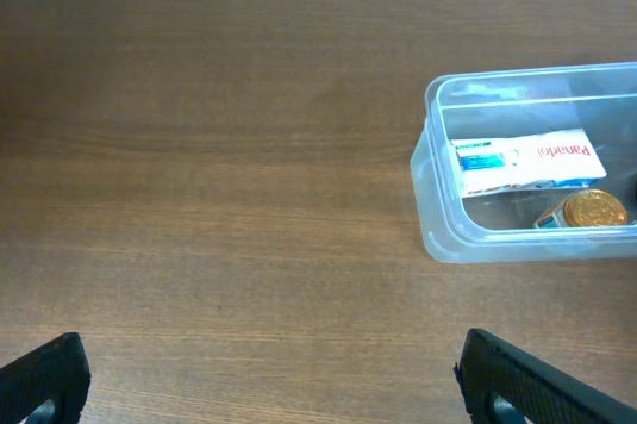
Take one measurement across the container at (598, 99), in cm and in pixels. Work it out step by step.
Actual size ~ 16.0 cm
Edge pixels: (532, 70), (540, 260)
Apparent size = sqrt((540 - 532)**2 + (260 - 70)**2) = 190 px
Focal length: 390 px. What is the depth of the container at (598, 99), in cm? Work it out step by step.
Depth = focal length * actual size / apparent size = 390 * 16.0 / 190 = 32.8 cm
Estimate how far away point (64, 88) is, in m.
0.437
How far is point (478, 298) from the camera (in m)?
0.326
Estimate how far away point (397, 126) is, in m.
0.394
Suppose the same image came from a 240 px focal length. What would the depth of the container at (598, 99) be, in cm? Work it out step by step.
Depth = focal length * actual size / apparent size = 240 * 16.0 / 190 = 20.2 cm
